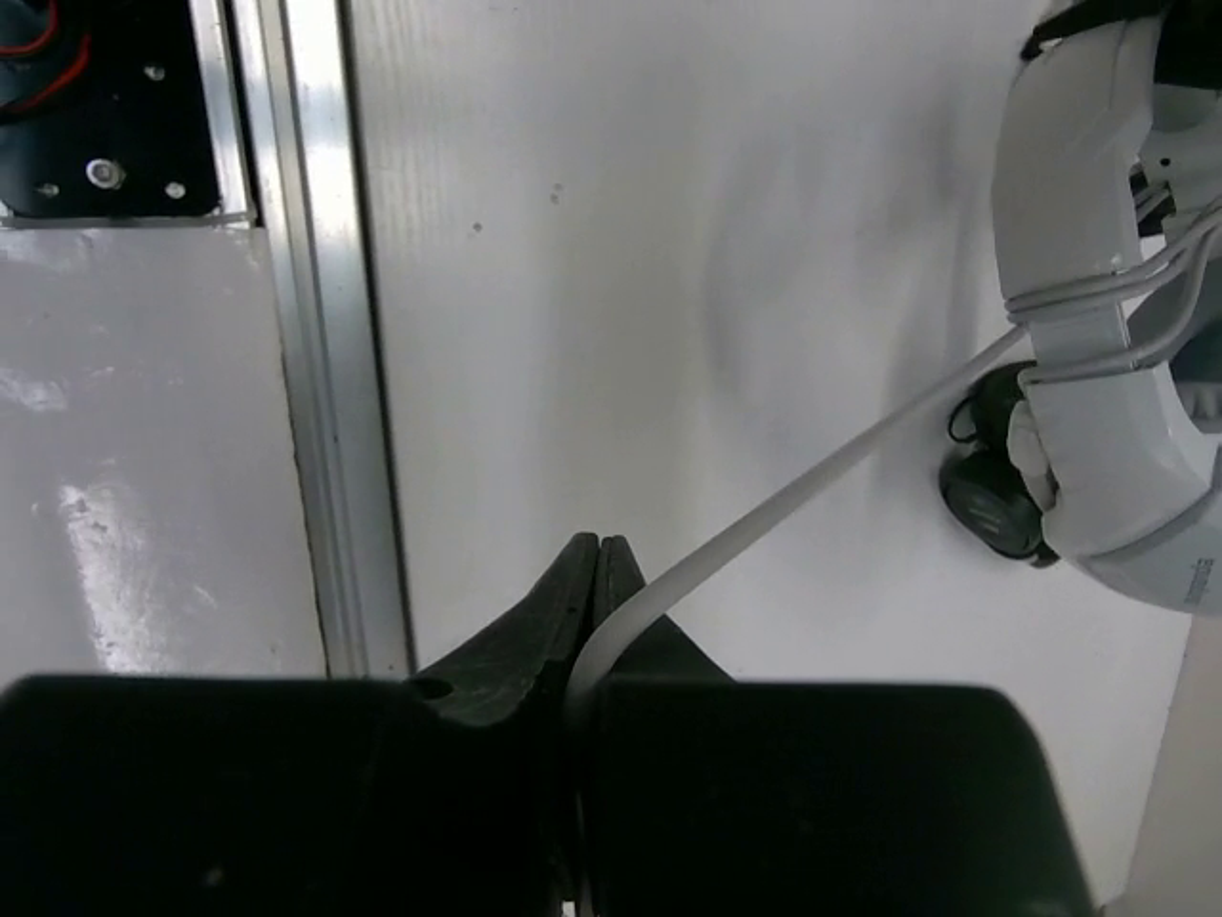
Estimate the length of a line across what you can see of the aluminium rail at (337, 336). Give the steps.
Physical size ≈ 3.7 cm
Opposite edges: (283, 343), (372, 333)
Apparent size = sqrt((372 - 283)^2 + (343 - 333)^2) = 90 px
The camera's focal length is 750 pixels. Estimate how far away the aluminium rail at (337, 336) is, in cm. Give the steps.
Distance = focal length * physical size / apparent size = 750 * 3.7 / 90 = 30.8 cm
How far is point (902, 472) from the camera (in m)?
0.487
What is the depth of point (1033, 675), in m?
0.614
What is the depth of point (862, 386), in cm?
45.3
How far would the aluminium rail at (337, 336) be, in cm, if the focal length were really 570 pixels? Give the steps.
Distance = focal length * physical size / apparent size = 570 * 3.7 / 90 = 23.4 cm
